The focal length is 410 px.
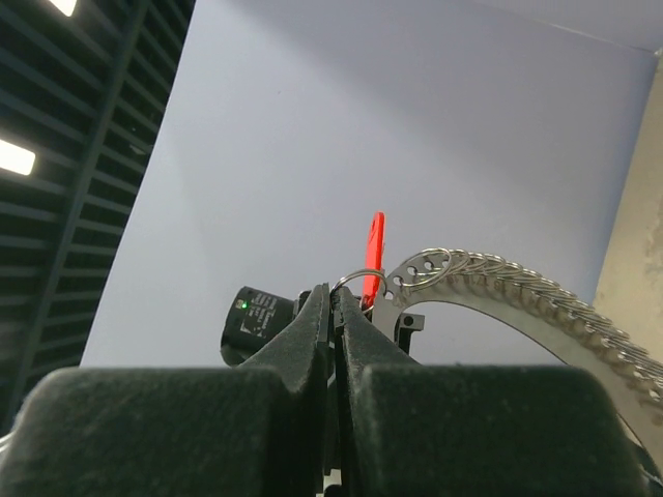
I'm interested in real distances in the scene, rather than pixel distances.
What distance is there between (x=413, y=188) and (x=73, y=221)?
209.0 cm

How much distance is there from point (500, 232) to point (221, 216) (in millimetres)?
554

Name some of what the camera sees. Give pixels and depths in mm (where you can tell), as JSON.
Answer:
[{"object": "slatted ceiling", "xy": [73, 124], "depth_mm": 2006}, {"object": "keyring", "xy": [518, 293]}]

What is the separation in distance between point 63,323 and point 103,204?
74.4 cm

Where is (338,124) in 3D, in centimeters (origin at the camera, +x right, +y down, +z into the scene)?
(-0.1, -25.8, 81.3)

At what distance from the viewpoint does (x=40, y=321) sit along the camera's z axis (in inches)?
84.71

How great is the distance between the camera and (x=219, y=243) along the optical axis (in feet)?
2.653

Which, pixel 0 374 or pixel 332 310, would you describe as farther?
pixel 0 374

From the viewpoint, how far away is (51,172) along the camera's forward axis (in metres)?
1.968

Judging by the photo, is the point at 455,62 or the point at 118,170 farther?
the point at 118,170

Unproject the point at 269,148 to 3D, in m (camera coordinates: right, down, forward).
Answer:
(-0.138, -0.211, 0.815)

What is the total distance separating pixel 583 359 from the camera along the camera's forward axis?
0.565ft

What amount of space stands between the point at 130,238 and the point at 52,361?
2135 millimetres

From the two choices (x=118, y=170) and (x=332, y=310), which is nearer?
(x=332, y=310)

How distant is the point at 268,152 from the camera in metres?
0.815

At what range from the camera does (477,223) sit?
0.799 metres

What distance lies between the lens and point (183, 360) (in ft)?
2.626

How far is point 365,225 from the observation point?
0.804 meters
